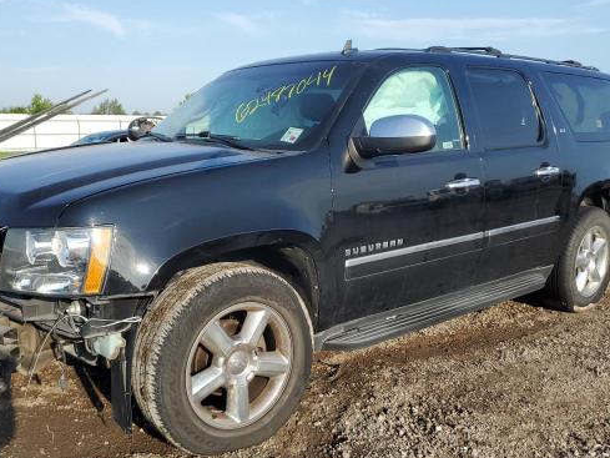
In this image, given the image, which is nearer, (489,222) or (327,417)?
(327,417)

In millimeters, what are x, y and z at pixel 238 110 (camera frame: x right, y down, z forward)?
(-408, -729, 3871)

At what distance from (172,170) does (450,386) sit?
2072mm

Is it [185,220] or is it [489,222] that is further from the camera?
[489,222]

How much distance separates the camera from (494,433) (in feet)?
10.3

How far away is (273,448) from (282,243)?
0.99 metres

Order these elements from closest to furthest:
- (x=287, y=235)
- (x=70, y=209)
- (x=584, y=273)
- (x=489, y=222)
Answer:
1. (x=70, y=209)
2. (x=287, y=235)
3. (x=489, y=222)
4. (x=584, y=273)

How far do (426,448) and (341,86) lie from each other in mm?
1974

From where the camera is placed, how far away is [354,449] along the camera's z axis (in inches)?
117

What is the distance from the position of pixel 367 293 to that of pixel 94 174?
159cm

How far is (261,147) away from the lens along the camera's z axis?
3.38 m

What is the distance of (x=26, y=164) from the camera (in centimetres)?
325

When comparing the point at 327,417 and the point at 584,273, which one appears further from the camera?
the point at 584,273

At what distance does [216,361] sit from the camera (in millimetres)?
2895

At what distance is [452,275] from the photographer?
3983 millimetres

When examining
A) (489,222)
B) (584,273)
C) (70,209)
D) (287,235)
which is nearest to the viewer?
(70,209)

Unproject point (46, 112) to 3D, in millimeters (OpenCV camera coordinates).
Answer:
(-1809, -814, 4331)

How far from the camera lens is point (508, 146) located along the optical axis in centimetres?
428

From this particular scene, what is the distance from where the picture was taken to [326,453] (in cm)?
293

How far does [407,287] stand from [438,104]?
1.20 m

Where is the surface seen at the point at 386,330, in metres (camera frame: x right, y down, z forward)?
(0.45, 0.57, 3.54)

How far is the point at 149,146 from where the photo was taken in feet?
11.7

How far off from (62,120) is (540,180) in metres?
35.7
